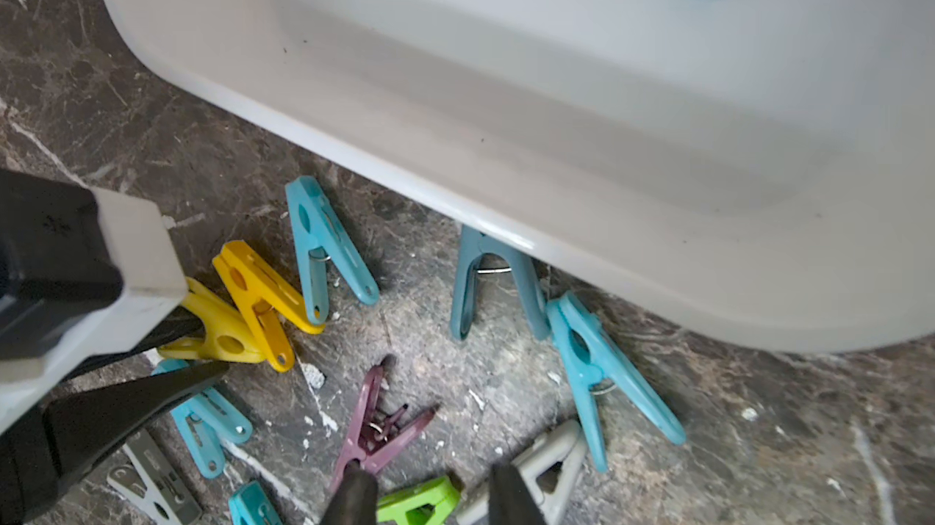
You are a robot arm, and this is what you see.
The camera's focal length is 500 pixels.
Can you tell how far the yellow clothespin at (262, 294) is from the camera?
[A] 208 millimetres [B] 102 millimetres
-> A
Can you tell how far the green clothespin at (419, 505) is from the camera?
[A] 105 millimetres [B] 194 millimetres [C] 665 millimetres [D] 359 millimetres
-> B
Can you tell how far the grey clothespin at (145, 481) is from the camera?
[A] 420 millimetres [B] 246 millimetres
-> B
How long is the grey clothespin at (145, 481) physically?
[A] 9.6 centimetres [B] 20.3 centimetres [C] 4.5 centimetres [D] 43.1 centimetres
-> C
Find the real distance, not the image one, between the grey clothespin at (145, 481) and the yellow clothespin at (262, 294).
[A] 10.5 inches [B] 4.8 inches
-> B
